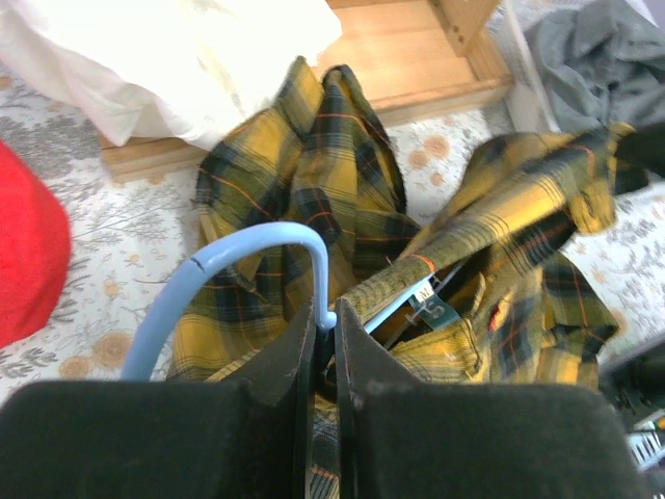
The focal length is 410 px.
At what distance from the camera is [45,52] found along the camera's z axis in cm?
27.6

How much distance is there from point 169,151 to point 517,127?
1.643 feet

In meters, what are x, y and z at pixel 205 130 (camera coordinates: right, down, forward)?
(-0.123, -0.118, 0.380)

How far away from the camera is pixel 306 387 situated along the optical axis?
7.1 centimetres

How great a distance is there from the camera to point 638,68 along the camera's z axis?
54.1 centimetres

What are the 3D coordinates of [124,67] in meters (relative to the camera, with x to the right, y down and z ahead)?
(-0.149, -0.133, 0.282)

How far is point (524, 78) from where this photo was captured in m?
0.562

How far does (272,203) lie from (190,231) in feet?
0.351

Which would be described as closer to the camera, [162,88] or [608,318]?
[162,88]

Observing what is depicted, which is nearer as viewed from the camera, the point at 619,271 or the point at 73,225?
the point at 73,225

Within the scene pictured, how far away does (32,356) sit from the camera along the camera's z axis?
41.0 cm

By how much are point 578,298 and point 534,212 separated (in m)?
0.386

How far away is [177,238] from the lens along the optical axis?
1.566ft

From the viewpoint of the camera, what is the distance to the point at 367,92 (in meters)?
0.594

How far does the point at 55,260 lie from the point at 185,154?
0.181m

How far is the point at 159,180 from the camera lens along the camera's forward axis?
49.5 centimetres

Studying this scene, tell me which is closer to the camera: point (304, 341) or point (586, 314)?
point (304, 341)
